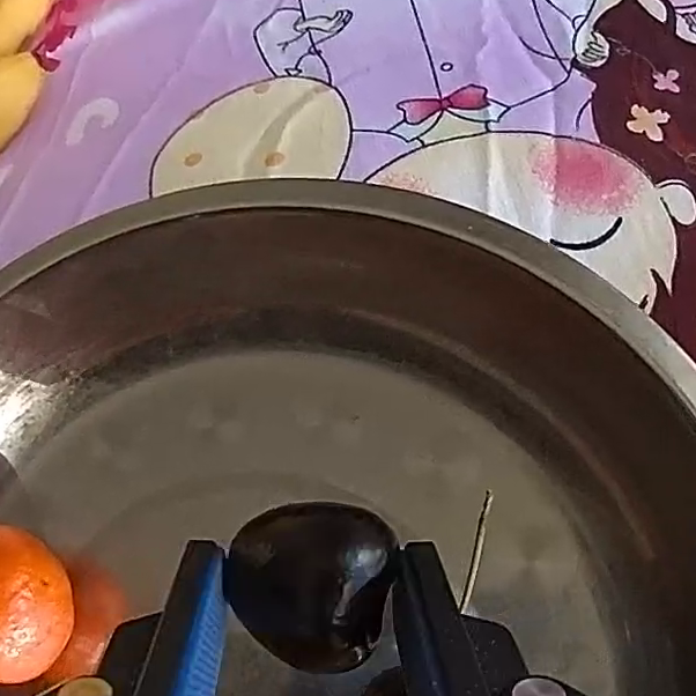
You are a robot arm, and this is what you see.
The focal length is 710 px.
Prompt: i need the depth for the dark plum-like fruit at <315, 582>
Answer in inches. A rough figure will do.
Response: It's roughly 4 in from the lens.

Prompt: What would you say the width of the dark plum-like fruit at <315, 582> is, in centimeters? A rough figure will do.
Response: About 3 cm across.

